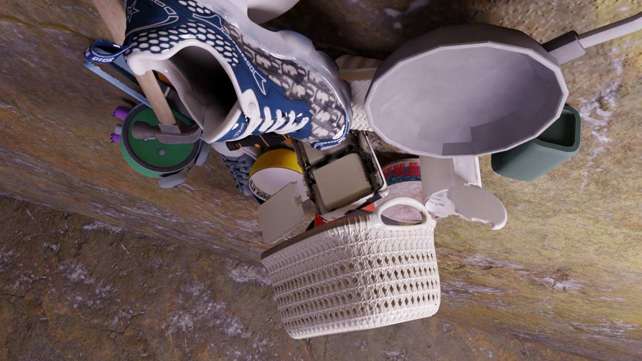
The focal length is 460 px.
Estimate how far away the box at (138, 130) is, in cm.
68.2
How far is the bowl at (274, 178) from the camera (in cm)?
81.8
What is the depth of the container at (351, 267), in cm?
61.8
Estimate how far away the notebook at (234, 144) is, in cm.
67.9
